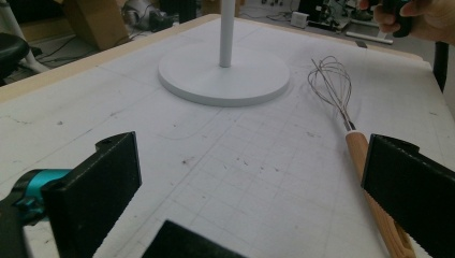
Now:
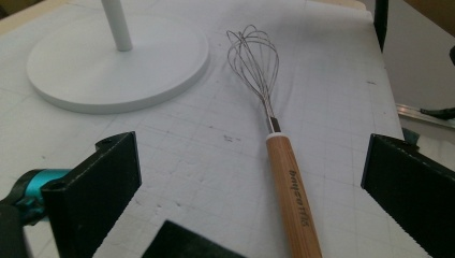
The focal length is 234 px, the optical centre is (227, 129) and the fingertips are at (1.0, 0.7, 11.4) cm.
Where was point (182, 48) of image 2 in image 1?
[270, 70]
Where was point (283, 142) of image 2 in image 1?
[362, 137]
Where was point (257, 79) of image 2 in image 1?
[333, 96]
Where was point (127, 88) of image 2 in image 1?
[231, 90]
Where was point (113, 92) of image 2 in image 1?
[221, 92]
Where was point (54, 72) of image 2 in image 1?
[177, 74]
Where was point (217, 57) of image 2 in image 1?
[295, 80]
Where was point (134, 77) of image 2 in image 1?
[235, 84]
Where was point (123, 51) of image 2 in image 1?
[225, 67]
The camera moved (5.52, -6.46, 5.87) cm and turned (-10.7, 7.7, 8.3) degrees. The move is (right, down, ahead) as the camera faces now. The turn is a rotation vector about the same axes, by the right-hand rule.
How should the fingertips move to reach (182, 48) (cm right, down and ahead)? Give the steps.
Match in image 1: (270, 70)
Lens distortion: small
With the camera's turn undone = (270, 70) rotated by (10.7, -7.7, -8.3) degrees = (227, 18)
Shift in x = 227 - 182 = 45 px
Pixels from centre = 227 - 227 = 0 px
Depth = (focal length * move right - pixels from centre * move ahead) / shift = (234 * 5.52 - 0 * 5.87) / 45 = (1291.68 - 0) / 45 = 1291.68 / 45 = 28.7 cm
Right of the camera = (x - centre x) * depth / focal length = (182 - 227) * 28.7 / 234 = -5.5 cm
Down from the camera = (y - centre y) * depth / focal length = (48 - 129) * 28.7 / 234 = -9.9 cm
Offset = (right, down, depth) - fingertips = (-5.5, -9.9, 28.7) - (1.0, 0.7, 11.4) = (-6.5, -10.6, 17.3) cm
Would the fingertips close on that exact spot? no
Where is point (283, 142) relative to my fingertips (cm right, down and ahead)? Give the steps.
Match in image 1: (362, 137)
Lens distortion: small
With the camera's turn undone = (362, 137) rotated by (10.7, -7.7, -8.3) degrees = (322, 77)
Shift in y = 77 - 142 = -65 px
Pixels from centre = 77 - 129 = -52 px
Depth = (focal length * move down - pixels from centre * move ahead) / shift = (234 * (-6.46) - (-52) * 5.87) / (-65) = (-1511.64 - (-305.24)) / (-65) = -1206.4 / (-65) = 18.6 cm
Right of the camera = (x - centre x) * depth / focal length = (283 - 227) * 18.6 / 234 = 4.5 cm
Down from the camera = (y - centre y) * depth / focal length = (142 - 129) * 18.6 / 234 = 1.0 cm
Offset = (right, down, depth) - fingertips = (4.5, 1.0, 18.6) - (1.0, 0.7, 11.4) = (3.5, 0.3, 7.2) cm
Would the fingertips close on that exact spot? no
